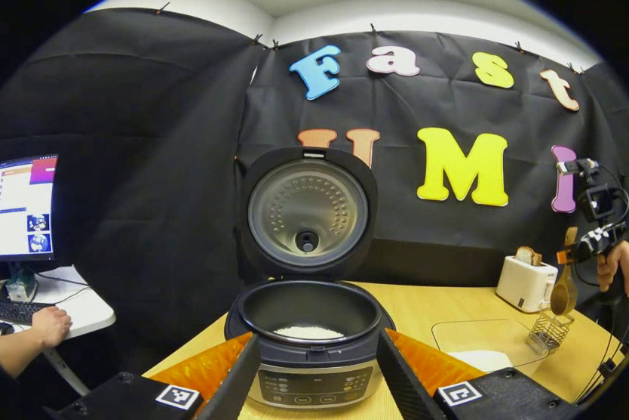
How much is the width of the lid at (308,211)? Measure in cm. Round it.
22 cm.
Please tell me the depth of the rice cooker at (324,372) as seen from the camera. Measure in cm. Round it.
19 cm.
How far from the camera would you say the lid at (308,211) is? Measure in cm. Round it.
38 cm.
